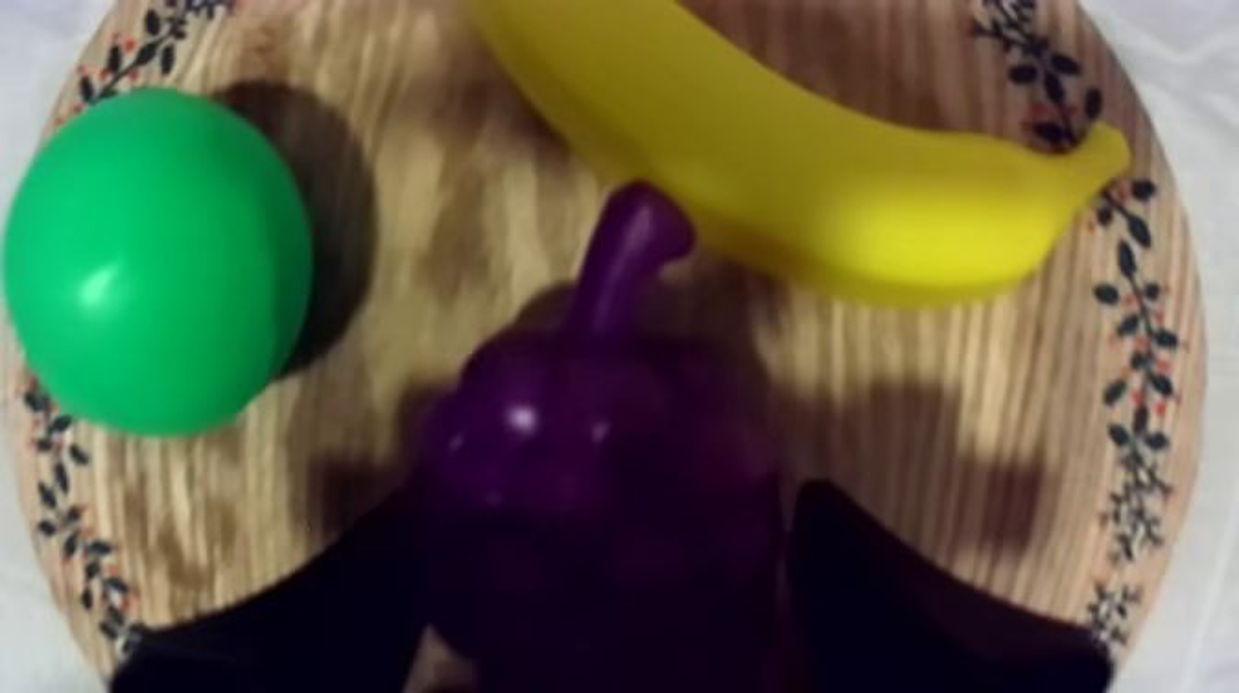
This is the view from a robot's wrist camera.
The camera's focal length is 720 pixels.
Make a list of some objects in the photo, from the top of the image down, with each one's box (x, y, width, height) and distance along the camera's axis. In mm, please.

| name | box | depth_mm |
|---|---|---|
| round wooden plate | [4, 0, 1200, 671] | 138 |
| yellow toy banana | [472, 0, 658, 306] | 105 |
| green ball | [4, 90, 308, 345] | 88 |

